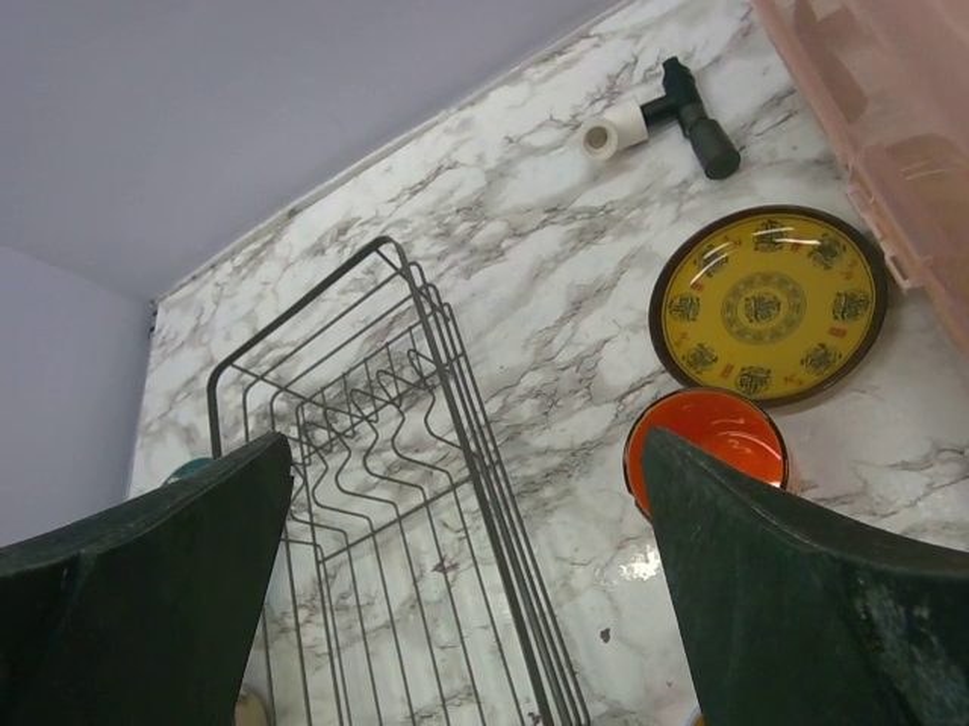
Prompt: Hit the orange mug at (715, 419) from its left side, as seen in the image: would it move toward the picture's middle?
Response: no

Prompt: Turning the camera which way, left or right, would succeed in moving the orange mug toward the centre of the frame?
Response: right

